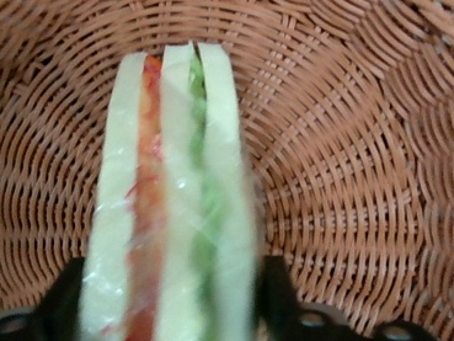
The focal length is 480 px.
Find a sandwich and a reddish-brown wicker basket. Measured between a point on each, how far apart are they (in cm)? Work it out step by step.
Sandwich: at (169, 211), depth: about 14.1 cm
Reddish-brown wicker basket: at (389, 126), depth: about 21.2 cm
Offset across the image: about 9.2 cm
Depth offset = 21.2 - 14.1 = 7.1 cm
Total distance = sqrt(offset across the image^2 + depth offset^2) = sqrt(9.2^2 + 7.1^2) = 11.6 cm
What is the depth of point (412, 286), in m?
0.220
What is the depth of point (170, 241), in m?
0.138
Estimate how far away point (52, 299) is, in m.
0.129
